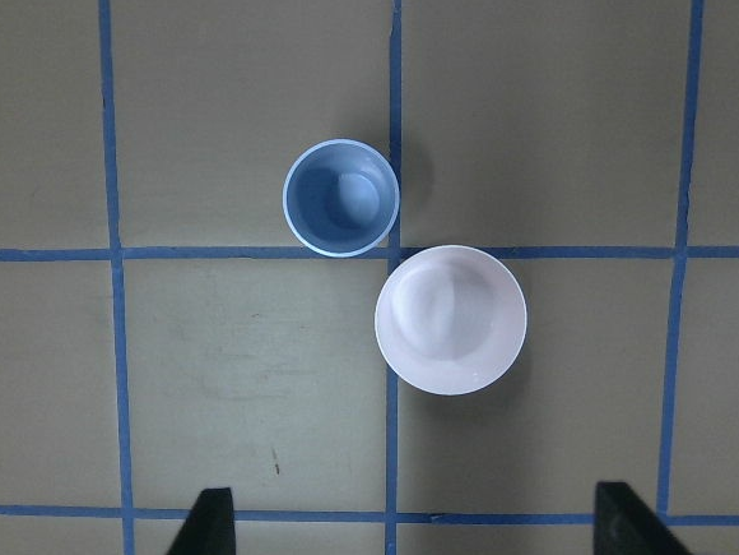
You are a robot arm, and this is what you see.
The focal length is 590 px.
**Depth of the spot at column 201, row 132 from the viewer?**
19.5 inches from the camera.

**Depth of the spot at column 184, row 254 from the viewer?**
20.0 inches from the camera.

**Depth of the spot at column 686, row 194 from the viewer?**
19.4 inches from the camera.

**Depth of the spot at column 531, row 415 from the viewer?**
20.3 inches from the camera.

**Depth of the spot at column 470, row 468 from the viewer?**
20.5 inches from the camera.

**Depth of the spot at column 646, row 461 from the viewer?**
20.4 inches from the camera.

